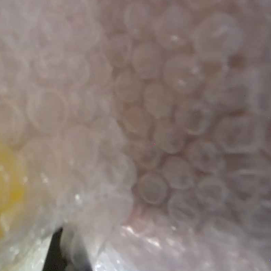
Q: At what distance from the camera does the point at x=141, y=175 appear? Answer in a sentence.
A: Measured from the camera, the point at x=141, y=175 is 8.8 centimetres away.
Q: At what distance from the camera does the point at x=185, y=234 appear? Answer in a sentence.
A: Measured from the camera, the point at x=185, y=234 is 9.4 centimetres away.
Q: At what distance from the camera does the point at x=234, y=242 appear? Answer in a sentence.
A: Measured from the camera, the point at x=234, y=242 is 9.0 centimetres away.
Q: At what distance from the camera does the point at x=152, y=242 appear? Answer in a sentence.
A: Measured from the camera, the point at x=152, y=242 is 9.9 centimetres away.
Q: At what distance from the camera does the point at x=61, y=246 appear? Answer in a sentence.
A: Measured from the camera, the point at x=61, y=246 is 8.7 centimetres away.
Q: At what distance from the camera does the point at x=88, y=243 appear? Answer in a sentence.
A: Measured from the camera, the point at x=88, y=243 is 9.7 centimetres away.
